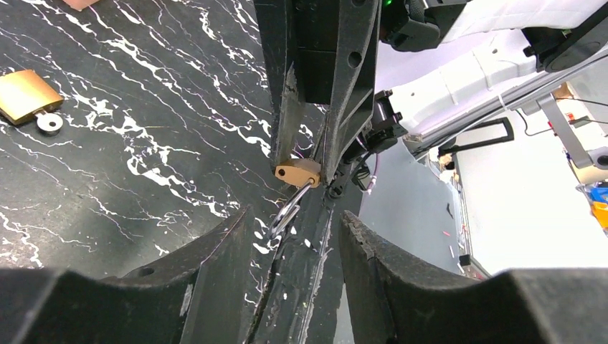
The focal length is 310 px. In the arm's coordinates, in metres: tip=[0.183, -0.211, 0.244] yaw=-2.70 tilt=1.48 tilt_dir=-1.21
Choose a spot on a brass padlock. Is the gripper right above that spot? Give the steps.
Brass padlock: pixel (28, 97)
Spot straight below the gripper: (139, 292)
Offset right in the picture ≈ -0.146 m
Offset up in the picture ≈ 0.151 m
Picture right, in the arm's axes = (cos(yaw), sin(yaw)) = (cos(-2.70), sin(-2.70)) = (-0.904, -0.427)
Picture up, in the arm's axes = (-sin(yaw), cos(yaw)) = (0.427, -0.904)
Move = offset right * picture right + offset up * picture up = -0.146 * (-0.904, -0.427) + 0.151 * (0.427, -0.904) = (0.196, -0.074) m
Goal = tip + move = (0.183, -0.211) + (0.196, -0.074) = (0.379, -0.285) m
Distance to move = sqrt(0.196^2 + (-0.074)^2) = 0.210 m
Lined up (within 0.02 m)? 0.210 >= 0.02, so no
